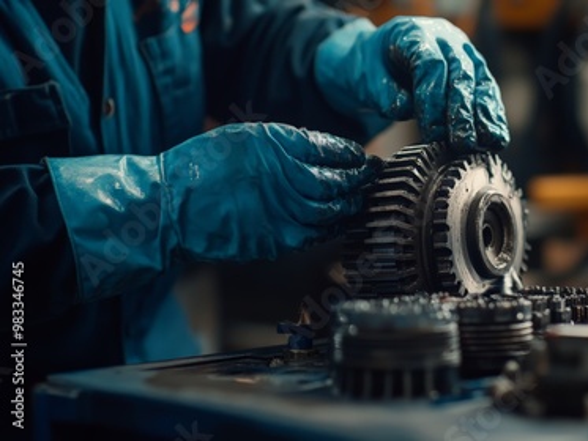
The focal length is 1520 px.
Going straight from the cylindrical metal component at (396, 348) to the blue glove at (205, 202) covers 0.32 m.
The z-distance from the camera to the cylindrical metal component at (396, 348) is 1.07 m.
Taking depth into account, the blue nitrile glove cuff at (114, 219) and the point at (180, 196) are 0.06 m apart.
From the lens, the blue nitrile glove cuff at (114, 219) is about 1.31 m away.
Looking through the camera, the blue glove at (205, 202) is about 1.33 m away.
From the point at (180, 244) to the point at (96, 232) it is 0.08 m.
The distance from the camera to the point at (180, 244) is 1.34 m.
